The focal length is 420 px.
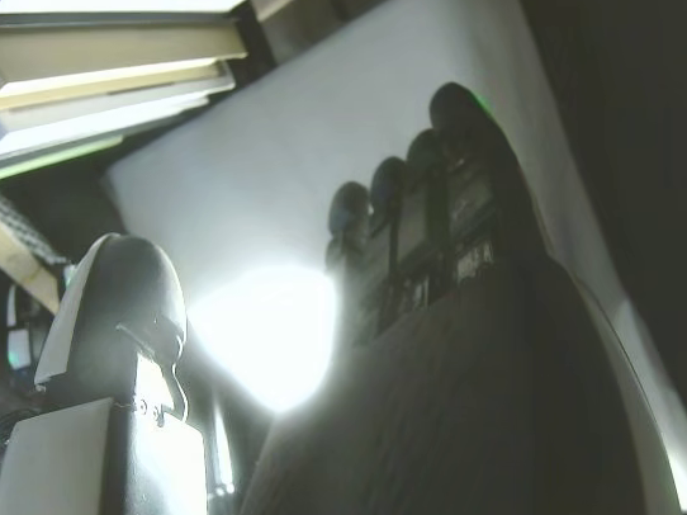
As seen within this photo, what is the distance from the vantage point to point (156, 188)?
1.749 ft

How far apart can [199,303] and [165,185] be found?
0.574 ft

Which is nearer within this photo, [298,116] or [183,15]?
[183,15]

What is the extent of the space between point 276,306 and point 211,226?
0.127 meters

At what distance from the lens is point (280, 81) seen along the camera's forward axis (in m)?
0.393

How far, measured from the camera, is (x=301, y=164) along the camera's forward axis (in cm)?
42.3

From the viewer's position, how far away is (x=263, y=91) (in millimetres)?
406

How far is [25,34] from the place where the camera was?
16.8 centimetres

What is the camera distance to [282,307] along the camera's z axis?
20.96 inches

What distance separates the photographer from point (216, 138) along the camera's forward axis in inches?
18.02

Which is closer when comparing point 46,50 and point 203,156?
point 46,50

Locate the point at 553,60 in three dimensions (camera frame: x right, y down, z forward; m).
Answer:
(0.193, -0.181, 0.379)

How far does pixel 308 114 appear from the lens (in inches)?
15.54

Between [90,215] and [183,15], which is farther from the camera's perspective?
[90,215]

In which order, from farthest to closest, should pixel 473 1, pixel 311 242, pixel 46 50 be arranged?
pixel 311 242 > pixel 473 1 > pixel 46 50

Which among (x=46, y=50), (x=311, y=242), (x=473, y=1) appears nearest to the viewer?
(x=46, y=50)

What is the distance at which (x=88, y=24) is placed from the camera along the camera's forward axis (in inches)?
7.45

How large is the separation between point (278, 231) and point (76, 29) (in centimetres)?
30.1

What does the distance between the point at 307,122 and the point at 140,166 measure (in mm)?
254

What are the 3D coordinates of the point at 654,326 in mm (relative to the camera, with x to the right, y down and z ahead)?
(396, 88, 510)

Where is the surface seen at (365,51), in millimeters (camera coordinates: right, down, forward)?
(18, -167, 343)

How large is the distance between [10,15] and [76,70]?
0.027 meters

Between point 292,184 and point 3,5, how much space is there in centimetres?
29.8
